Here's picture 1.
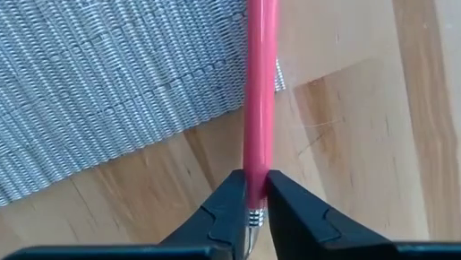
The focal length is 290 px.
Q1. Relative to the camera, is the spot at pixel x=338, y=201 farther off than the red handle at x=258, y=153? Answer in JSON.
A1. {"value": true}

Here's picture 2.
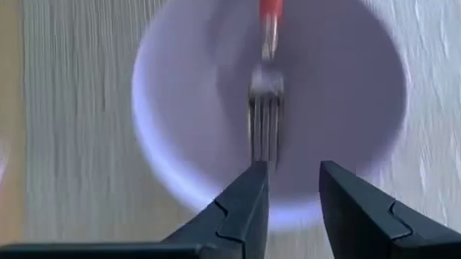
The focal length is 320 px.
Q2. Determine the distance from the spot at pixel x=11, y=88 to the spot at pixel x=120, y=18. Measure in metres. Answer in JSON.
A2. {"value_m": 0.103}

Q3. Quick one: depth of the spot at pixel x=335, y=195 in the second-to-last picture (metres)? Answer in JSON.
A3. {"value_m": 0.134}

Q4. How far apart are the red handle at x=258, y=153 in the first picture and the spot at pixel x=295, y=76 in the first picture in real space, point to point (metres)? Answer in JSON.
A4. {"value_m": 0.036}

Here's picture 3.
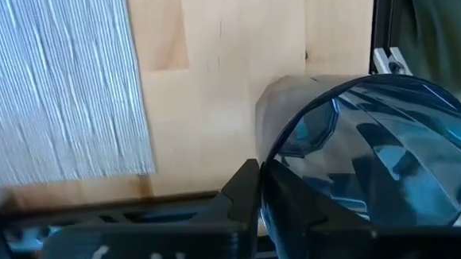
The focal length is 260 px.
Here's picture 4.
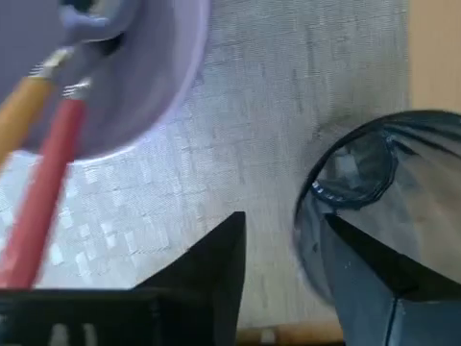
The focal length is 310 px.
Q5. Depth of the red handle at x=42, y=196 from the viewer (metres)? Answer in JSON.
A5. {"value_m": 0.142}

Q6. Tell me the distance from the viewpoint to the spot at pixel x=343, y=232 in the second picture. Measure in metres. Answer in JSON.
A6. {"value_m": 0.081}

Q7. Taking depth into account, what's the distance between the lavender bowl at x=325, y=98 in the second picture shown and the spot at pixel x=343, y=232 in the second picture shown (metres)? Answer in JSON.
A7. {"value_m": 0.138}

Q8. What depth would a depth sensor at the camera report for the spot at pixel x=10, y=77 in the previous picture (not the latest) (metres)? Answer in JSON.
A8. {"value_m": 0.185}

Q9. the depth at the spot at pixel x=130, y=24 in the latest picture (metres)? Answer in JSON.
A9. {"value_m": 0.198}

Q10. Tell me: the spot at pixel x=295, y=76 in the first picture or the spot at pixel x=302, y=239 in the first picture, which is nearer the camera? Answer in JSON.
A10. {"value": "spot at pixel x=302, y=239 in the first picture"}

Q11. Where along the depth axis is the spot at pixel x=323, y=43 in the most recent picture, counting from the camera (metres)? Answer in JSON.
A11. {"value_m": 0.197}

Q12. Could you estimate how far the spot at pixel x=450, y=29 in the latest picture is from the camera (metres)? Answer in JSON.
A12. {"value_m": 0.184}

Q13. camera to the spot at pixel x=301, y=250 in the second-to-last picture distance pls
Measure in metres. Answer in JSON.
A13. {"value_m": 0.063}

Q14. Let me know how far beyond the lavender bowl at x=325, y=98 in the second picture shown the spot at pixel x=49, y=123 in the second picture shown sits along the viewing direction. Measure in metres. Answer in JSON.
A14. {"value_m": 0.059}

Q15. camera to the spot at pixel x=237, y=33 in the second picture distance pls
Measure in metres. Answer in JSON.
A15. {"value_m": 0.217}

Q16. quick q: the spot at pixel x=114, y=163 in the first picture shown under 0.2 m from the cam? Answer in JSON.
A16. {"value": true}

